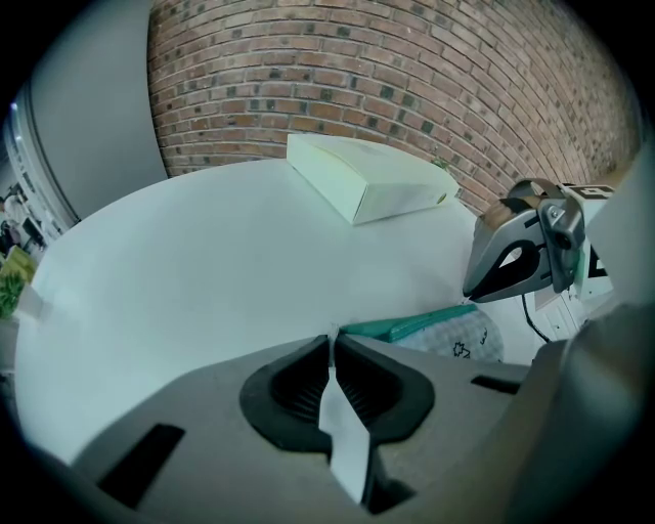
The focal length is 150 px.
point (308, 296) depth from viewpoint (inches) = 5.2
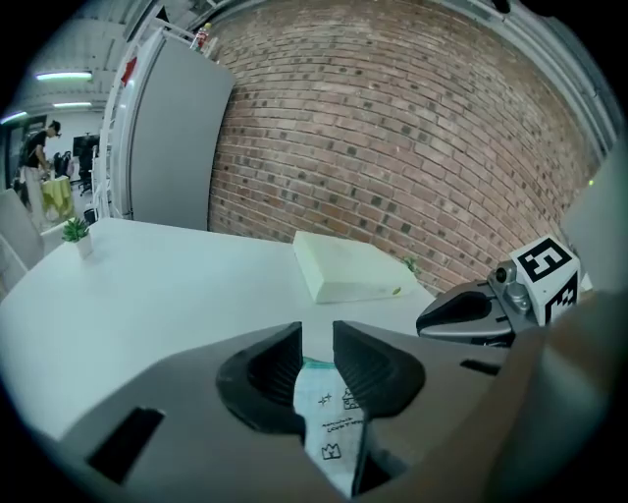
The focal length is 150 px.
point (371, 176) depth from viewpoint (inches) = 24.4
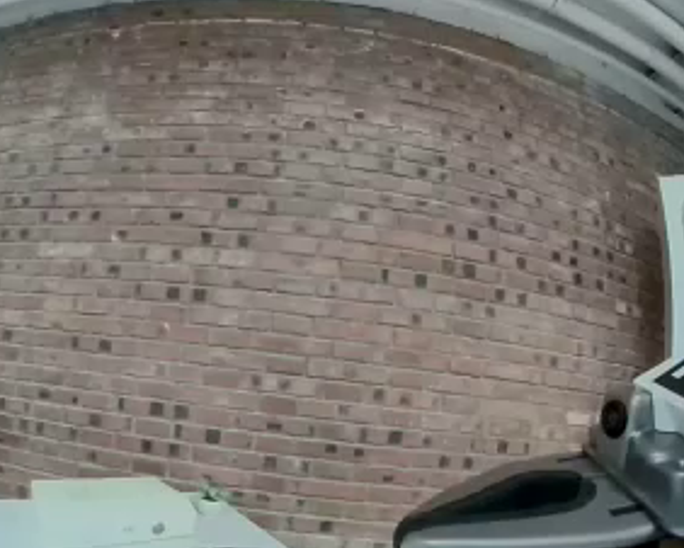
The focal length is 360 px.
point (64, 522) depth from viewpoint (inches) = 16.3
